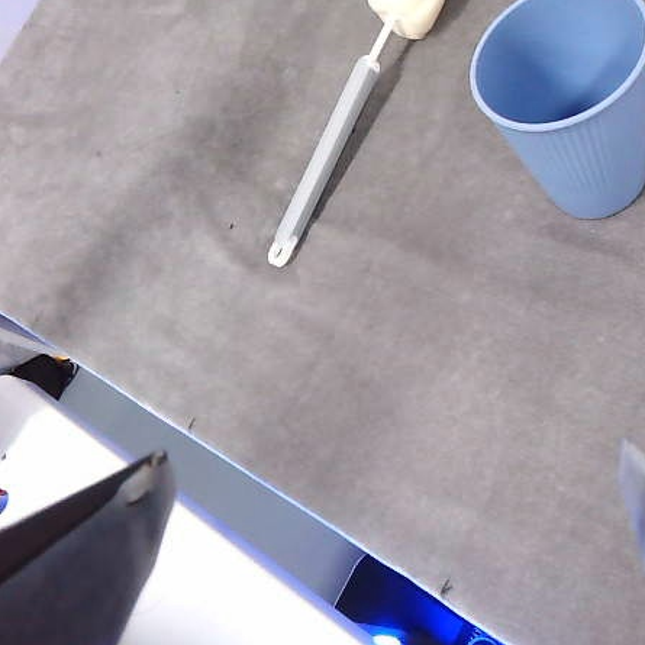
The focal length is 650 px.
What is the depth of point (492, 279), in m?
0.399
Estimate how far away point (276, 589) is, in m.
0.394
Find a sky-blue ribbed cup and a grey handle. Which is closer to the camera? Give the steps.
Sky-blue ribbed cup: pixel (561, 63), depth ≈ 35.2 cm
Grey handle: pixel (365, 73), depth ≈ 48.4 cm
Compare the depths: 35.2 < 48.4
Answer: sky-blue ribbed cup
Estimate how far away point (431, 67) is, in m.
0.478
